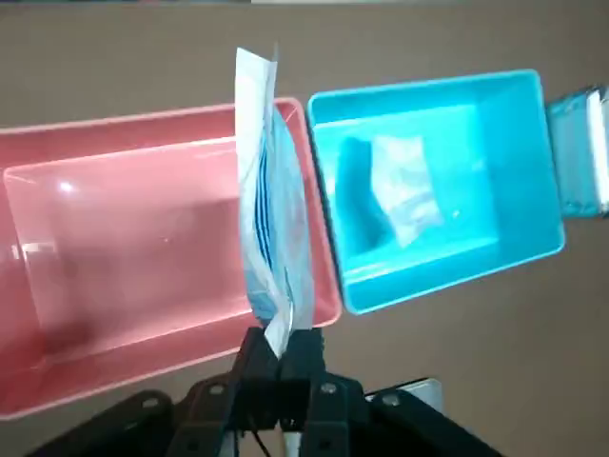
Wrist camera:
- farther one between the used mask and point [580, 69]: Point [580, 69].
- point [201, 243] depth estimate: 443 millimeters.
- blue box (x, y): [438, 276]
